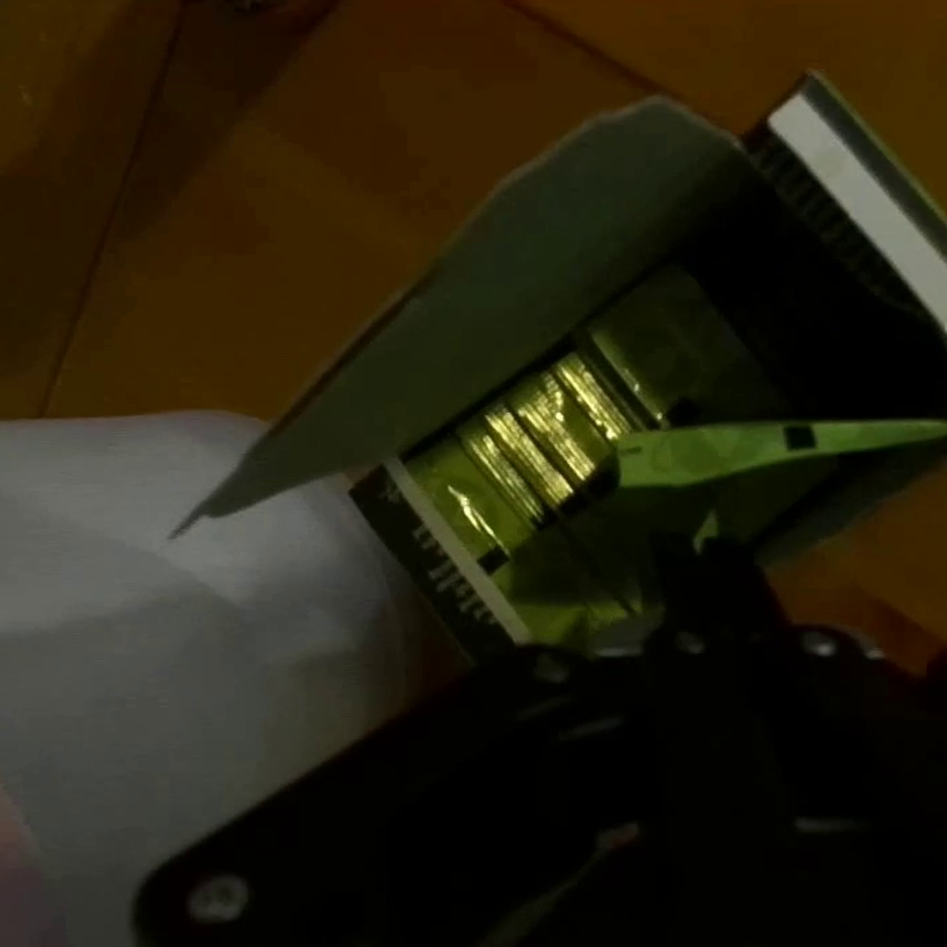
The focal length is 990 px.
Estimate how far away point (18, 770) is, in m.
0.187
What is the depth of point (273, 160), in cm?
31.6
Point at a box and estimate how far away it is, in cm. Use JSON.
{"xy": [705, 338], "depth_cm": 24.3}
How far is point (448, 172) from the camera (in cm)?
29.6
